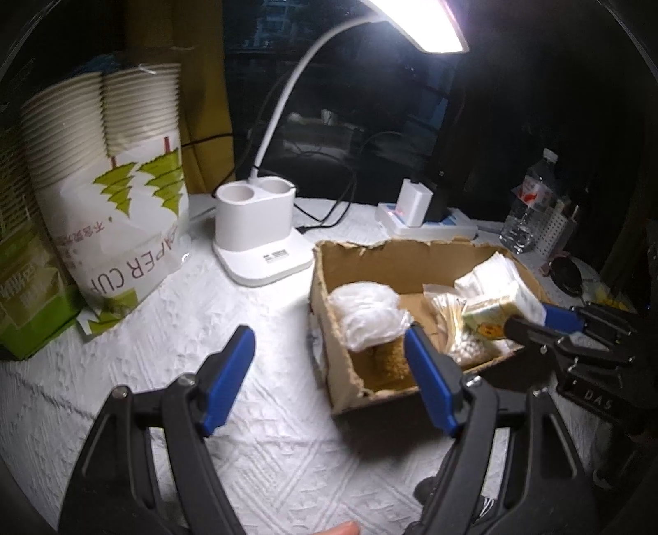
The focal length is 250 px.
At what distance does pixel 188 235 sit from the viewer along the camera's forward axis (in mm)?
258

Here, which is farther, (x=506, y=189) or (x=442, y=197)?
(x=506, y=189)

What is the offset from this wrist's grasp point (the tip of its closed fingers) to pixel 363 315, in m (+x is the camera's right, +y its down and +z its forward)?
(0.021, -0.007, 0.009)

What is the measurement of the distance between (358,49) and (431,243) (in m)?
0.332

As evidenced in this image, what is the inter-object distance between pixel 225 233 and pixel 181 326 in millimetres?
106

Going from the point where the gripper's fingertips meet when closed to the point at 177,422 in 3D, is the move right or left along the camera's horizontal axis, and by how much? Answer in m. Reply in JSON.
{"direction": "left", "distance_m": 0.043}

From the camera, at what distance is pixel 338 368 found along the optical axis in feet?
0.469

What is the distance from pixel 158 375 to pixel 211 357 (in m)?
0.116

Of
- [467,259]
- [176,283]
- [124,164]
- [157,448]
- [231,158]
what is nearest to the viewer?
[157,448]

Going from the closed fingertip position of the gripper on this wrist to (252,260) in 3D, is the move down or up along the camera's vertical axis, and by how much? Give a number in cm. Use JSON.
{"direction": "up", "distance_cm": 4.0}

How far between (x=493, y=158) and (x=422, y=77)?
272mm

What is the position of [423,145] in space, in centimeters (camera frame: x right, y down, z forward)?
(18.8, -23.6, 42.8)

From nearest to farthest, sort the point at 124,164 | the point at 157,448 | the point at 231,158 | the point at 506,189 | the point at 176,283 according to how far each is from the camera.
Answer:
the point at 157,448
the point at 124,164
the point at 176,283
the point at 231,158
the point at 506,189

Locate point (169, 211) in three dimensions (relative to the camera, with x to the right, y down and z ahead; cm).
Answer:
(-13.9, -4.7, 18.6)

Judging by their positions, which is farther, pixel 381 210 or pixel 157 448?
pixel 381 210

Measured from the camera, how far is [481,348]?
0.615 ft

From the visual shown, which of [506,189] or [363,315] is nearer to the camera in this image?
[363,315]

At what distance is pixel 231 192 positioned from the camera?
24.5 cm

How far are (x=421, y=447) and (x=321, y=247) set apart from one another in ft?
0.587

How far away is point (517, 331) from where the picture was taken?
13.5cm

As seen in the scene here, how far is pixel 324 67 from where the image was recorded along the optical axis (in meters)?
0.304

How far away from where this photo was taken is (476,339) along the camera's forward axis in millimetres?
191

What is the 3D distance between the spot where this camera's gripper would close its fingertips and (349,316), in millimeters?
17

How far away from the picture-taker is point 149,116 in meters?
0.129

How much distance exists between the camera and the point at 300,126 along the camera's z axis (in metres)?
0.357

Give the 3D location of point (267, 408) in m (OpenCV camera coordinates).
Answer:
(-0.043, 0.102, 0.156)

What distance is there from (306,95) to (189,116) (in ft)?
0.590
